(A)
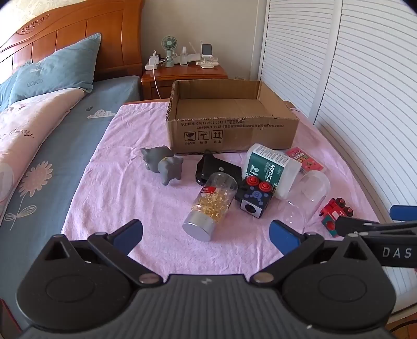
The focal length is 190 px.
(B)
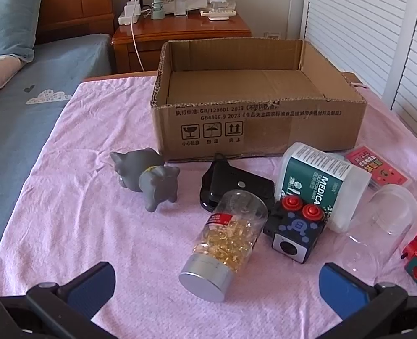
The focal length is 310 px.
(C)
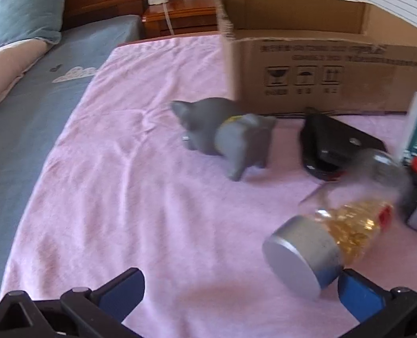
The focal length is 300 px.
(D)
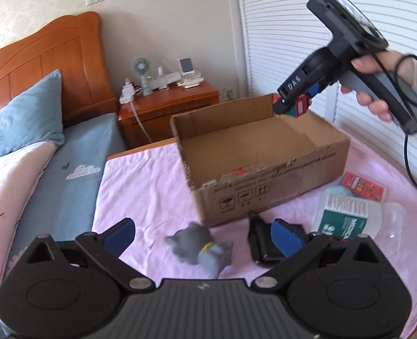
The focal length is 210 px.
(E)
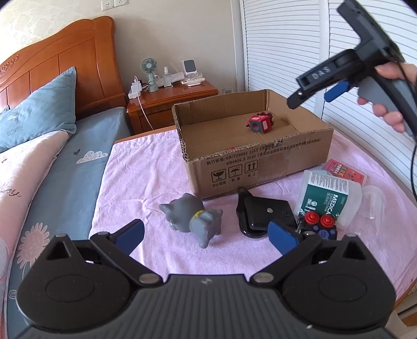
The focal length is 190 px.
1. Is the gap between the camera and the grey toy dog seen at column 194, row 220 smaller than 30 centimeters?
yes
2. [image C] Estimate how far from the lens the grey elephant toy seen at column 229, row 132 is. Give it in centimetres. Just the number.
19
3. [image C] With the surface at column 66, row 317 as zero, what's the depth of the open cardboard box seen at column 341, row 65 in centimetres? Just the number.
14
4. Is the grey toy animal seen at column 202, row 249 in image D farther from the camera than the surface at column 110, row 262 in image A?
yes
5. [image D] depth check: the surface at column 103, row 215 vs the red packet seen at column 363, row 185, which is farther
surface at column 103, row 215
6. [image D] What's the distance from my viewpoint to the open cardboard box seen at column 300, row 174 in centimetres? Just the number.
27
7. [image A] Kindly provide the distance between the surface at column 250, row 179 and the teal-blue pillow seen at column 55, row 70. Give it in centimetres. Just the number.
116
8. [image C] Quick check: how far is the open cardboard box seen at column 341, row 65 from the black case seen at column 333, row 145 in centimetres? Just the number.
8
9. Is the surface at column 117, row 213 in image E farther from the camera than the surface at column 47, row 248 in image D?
yes
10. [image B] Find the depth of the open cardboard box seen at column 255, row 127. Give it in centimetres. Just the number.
35
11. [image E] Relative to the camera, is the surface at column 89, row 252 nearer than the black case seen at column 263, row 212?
yes
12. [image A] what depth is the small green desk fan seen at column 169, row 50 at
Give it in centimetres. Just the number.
100
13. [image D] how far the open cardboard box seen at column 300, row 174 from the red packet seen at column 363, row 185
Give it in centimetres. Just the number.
13
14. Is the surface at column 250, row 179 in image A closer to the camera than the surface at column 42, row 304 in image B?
no
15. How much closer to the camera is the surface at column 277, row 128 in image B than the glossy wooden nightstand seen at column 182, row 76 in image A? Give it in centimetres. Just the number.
59
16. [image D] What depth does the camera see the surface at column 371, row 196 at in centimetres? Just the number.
26
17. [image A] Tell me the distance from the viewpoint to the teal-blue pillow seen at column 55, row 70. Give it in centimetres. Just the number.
71
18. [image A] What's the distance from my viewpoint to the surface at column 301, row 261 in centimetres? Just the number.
7
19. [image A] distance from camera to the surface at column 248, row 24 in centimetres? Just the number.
104
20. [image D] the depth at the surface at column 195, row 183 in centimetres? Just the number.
34
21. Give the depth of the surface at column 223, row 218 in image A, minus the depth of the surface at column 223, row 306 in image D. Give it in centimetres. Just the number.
22
